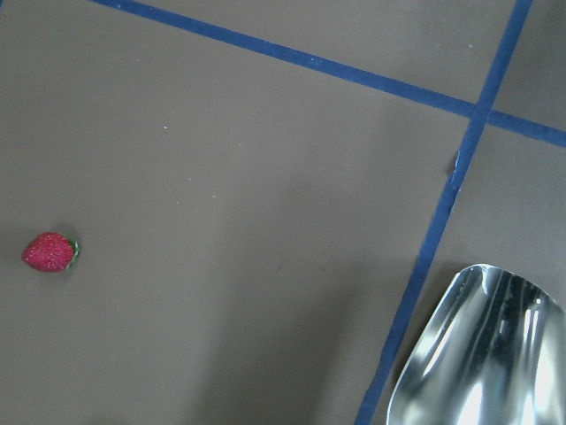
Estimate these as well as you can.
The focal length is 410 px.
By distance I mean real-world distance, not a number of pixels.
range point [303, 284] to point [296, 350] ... 4.7 cm
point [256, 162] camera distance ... 30.2 cm
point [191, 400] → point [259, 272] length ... 11.0 cm
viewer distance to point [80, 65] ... 33.1 cm
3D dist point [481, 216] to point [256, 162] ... 16.0 cm
